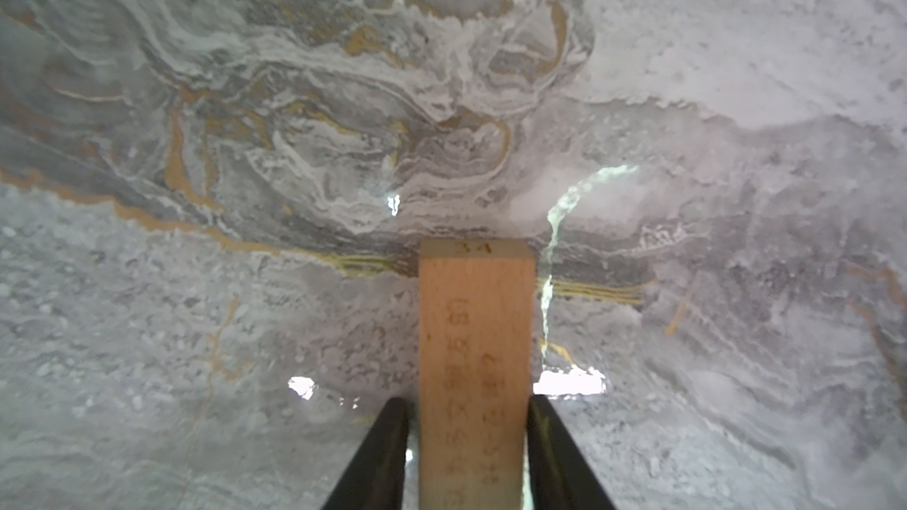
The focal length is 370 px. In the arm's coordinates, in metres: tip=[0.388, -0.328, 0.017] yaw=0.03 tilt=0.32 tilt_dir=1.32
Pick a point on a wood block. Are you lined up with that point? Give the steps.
Wood block: pixel (477, 276)
Spot straight below the gripper: (467, 412)
Error right in the picture ≈ 0.000 m
Error up in the picture ≈ 0.039 m
Picture right, in the arm's axes = (cos(yaw), sin(yaw)) = (cos(0.03), sin(0.03)) = (1.000, 0.030)
Picture up, in the arm's axes = (-sin(yaw), cos(yaw)) = (-0.030, 1.000)
Move = error right * picture right + error up * picture up = 0.000 * (1.000, 0.030) + 0.039 * (-0.030, 1.000) = (-0.001, 0.039) m
Goal = tip + move = (0.388, -0.328) + (-0.001, 0.039) = (0.387, -0.289) m
Distance to move = sqrt((-0.001)^2 + 0.039^2) = 0.039 m
Lined up (within 0.02 m)? 0.039 >= 0.02, so no
